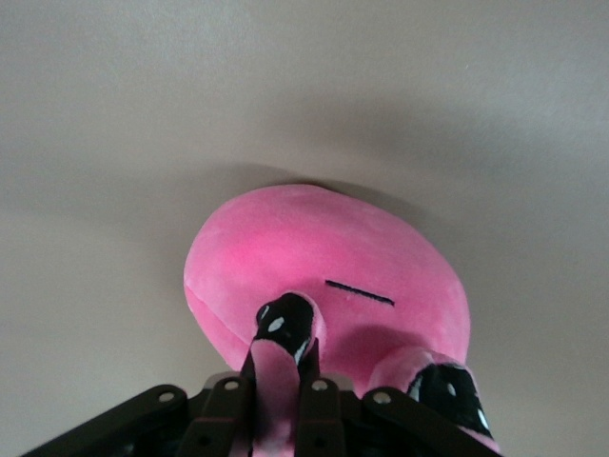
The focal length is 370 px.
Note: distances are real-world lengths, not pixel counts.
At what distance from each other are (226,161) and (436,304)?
182 millimetres

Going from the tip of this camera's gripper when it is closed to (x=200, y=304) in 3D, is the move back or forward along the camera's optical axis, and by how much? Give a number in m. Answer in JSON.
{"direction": "forward", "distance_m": 0.031}

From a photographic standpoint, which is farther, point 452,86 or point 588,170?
point 588,170

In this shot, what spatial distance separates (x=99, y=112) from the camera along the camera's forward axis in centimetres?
26.6

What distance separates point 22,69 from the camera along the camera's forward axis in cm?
25.4

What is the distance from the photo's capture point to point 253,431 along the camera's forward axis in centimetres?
11.9

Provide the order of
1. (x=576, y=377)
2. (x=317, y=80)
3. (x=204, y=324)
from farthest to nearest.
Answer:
(x=576, y=377), (x=317, y=80), (x=204, y=324)

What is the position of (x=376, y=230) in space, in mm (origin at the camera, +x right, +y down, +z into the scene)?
(39, -1, 210)

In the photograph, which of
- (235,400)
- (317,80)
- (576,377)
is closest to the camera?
(235,400)

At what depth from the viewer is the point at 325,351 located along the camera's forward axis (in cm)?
17.5

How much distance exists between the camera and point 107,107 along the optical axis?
0.867ft

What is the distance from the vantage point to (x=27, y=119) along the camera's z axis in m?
0.267

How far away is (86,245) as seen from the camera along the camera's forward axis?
31.0cm

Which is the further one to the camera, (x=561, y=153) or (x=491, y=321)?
(x=491, y=321)

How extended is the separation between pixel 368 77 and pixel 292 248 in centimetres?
14.3

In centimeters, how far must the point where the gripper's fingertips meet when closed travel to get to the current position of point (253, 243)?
6.7

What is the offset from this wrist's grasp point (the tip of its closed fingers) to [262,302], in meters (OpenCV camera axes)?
(-0.012, -0.028, 0.017)

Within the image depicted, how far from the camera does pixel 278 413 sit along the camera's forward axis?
0.385ft

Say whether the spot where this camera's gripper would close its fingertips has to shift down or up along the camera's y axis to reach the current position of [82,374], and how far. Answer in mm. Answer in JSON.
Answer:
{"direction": "down", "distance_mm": 81}

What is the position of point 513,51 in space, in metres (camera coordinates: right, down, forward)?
(0.142, -0.125, 0.252)

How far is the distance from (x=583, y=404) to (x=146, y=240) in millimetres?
474

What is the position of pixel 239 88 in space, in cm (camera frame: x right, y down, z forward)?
(-4.8, -10.2, 26.0)

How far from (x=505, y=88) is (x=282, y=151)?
168 mm

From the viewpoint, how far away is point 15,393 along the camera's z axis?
1.241 ft

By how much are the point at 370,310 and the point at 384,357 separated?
0.023m

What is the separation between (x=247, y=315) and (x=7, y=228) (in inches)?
10.02
